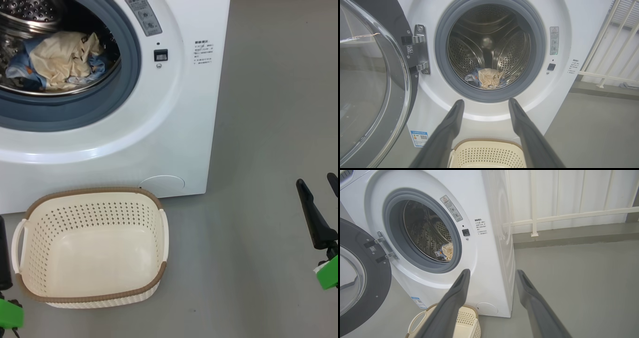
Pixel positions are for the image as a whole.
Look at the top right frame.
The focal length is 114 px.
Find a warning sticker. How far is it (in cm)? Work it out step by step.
Pixel: (554, 40)
Edge pixels: (554, 26), (554, 54)
Size in pixels = 54 - 26 = 28 px
Real size: about 7.8 cm
Depth = focal length * real size / size in pixels = 114 * 7.8 / 28 = 31.8 cm
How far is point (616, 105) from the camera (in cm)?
104.2
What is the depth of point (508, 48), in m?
0.619
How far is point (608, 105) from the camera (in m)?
1.012
